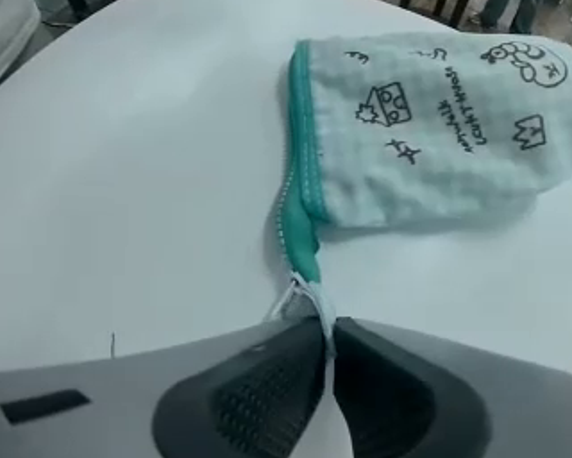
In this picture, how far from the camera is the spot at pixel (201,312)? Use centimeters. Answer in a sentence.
Relative to the camera, the spot at pixel (201,312) sits at a depth of 12.5 cm.
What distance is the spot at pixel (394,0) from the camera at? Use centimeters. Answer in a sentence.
The distance from the camera to the spot at pixel (394,0) is 174.7 cm.
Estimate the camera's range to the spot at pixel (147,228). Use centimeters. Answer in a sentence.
The range from the camera to the spot at pixel (147,228) is 14.2 cm.
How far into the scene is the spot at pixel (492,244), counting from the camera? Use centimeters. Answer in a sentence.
The spot at pixel (492,244) appears at a camera distance of 12.9 cm.
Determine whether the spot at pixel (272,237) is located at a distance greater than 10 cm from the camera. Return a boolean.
true
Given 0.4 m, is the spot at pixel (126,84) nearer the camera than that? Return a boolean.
true
